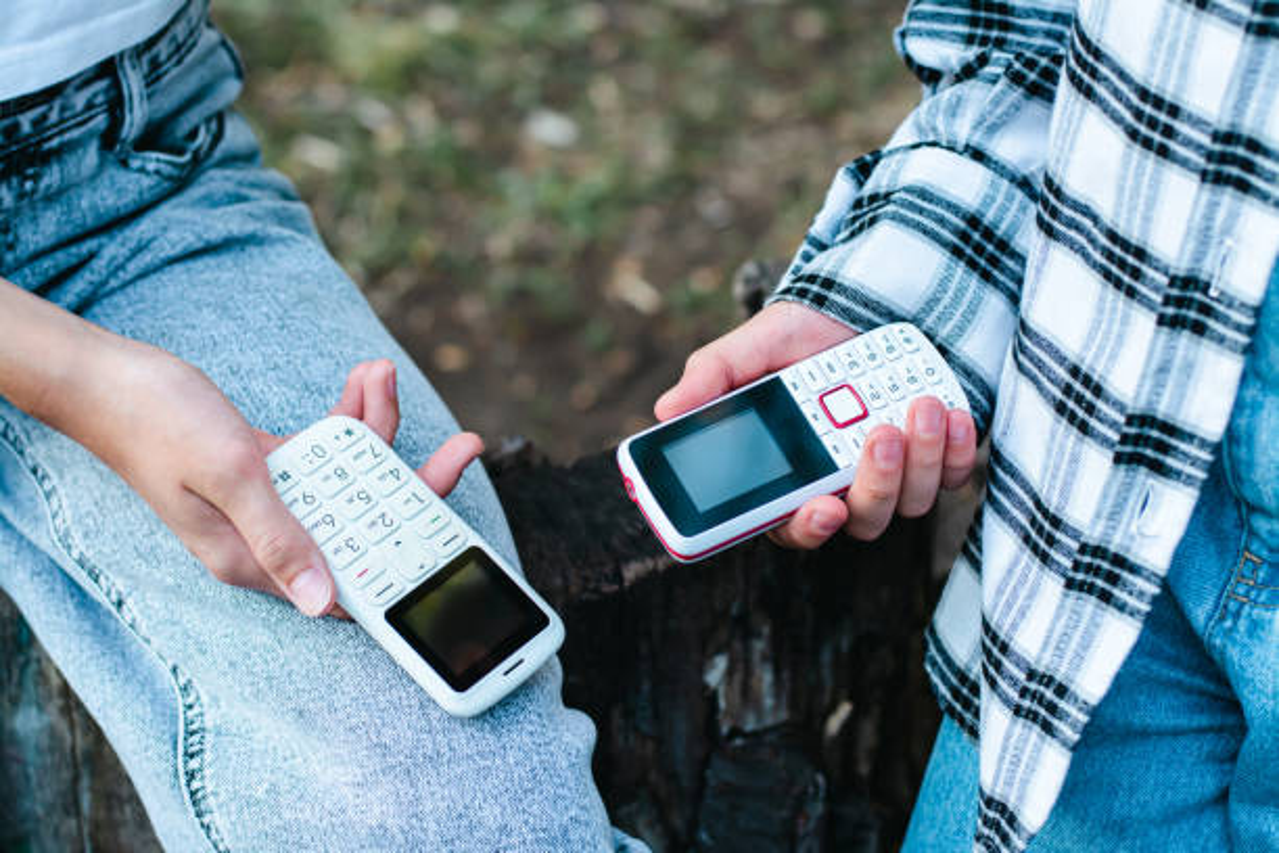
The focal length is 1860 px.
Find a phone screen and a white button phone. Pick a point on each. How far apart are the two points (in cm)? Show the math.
Phone screen: pixel (730, 456), depth ≈ 64.5 cm
White button phone: pixel (776, 440), depth ≈ 65.0 cm
Gap in the image plane ≈ 1.7 cm
Depth gap = 65.0 - 64.5 = 0.5 cm
Straight-line distance = √(gap in the image plane² + depth gap²) = √(1.7² + 0.5²) = 1.8 cm
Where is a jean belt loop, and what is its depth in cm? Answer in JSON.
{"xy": [130, 99], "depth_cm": 66.4}
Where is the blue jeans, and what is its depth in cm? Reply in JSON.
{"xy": [1175, 682], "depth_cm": 61.0}
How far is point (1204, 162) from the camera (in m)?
0.55
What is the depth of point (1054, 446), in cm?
59.9
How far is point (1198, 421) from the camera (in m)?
0.56
